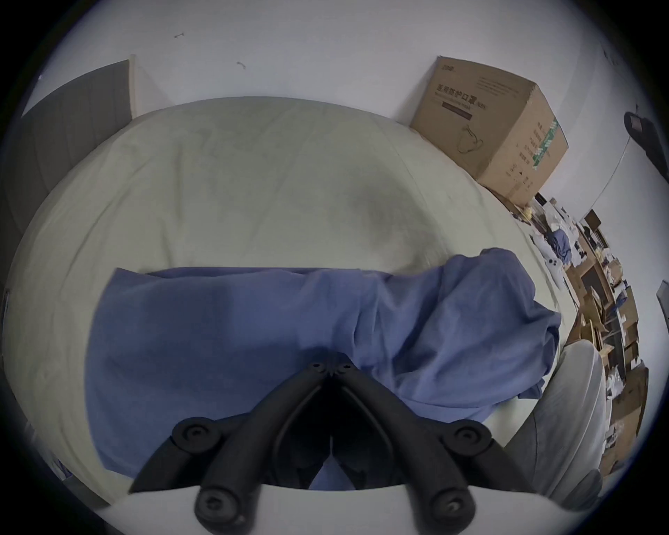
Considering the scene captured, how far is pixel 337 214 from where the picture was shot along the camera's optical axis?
8.50 inches

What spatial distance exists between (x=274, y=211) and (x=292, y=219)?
2.2 centimetres

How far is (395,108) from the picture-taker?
811 mm

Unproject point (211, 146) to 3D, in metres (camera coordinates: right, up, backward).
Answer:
(-0.214, 0.212, -0.257)

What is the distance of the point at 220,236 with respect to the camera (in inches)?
6.31

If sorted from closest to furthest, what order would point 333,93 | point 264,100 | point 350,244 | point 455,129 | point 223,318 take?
point 223,318 < point 350,244 < point 264,100 < point 455,129 < point 333,93

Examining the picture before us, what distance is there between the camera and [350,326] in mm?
131

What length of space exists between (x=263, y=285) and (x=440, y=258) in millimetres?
203

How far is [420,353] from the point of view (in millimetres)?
129

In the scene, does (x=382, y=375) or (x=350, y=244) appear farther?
(x=350, y=244)

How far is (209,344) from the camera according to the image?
10.4cm

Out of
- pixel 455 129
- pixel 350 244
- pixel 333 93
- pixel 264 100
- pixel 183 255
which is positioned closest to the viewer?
pixel 183 255

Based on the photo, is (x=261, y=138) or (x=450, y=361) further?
(x=261, y=138)

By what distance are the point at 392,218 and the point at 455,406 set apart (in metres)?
0.22

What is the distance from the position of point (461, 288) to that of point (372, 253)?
0.09m

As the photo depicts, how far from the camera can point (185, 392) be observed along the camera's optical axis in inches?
3.34

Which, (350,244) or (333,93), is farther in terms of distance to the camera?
(333,93)

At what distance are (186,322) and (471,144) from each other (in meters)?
0.94

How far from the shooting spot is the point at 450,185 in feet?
1.31

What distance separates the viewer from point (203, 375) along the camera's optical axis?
94mm

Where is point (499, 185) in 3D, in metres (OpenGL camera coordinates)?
(0.682, 0.342, -0.586)

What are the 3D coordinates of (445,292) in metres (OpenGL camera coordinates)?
(0.093, -0.021, -0.149)

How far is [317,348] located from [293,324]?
0.02m
